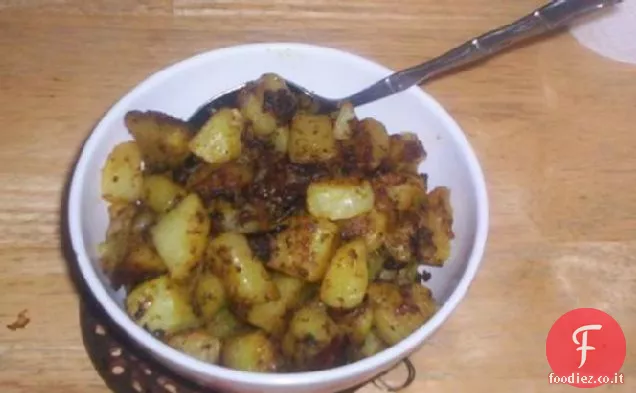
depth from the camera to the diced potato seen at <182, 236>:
50.5 centimetres
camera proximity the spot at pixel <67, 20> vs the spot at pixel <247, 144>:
the spot at pixel <247, 144>
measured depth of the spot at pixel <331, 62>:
57.0 centimetres
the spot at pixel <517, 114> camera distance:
64.6 centimetres
